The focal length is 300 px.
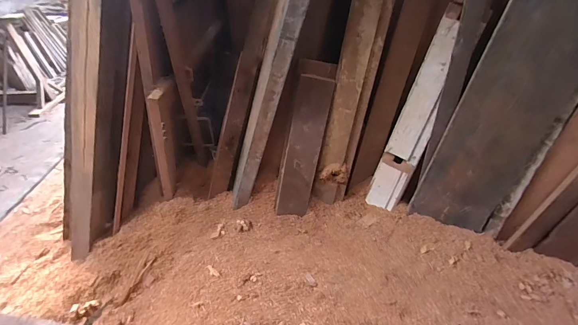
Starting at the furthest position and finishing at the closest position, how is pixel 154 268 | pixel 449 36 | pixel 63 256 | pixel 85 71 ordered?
1. pixel 63 256
2. pixel 154 268
3. pixel 85 71
4. pixel 449 36

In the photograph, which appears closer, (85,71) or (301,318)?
(301,318)

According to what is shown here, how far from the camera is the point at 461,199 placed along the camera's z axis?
1137mm

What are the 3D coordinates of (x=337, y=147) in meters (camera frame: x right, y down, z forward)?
(0.189, -0.057, 1.188)

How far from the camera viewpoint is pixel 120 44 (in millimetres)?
1099

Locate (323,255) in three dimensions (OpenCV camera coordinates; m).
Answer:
(0.132, 0.359, 1.168)

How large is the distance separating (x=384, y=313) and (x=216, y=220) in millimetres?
771

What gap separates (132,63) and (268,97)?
0.519 metres

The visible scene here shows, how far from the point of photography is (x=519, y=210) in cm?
113.8

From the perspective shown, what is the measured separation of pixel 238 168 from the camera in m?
1.344

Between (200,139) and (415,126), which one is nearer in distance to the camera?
(415,126)

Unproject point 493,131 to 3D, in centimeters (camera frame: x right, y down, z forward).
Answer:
(69.0, -10.4, 102.1)

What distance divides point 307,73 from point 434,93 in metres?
0.450

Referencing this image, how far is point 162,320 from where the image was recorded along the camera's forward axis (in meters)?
1.082

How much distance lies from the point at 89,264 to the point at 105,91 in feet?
2.573

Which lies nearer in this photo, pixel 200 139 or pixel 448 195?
pixel 448 195

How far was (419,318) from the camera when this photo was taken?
981mm

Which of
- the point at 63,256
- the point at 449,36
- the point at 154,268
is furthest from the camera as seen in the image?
the point at 63,256

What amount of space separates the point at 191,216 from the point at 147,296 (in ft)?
1.205

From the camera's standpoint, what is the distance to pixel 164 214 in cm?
136.2

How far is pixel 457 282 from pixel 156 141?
47.90 inches

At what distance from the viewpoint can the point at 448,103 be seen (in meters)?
1.042

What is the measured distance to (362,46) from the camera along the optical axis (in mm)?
1024
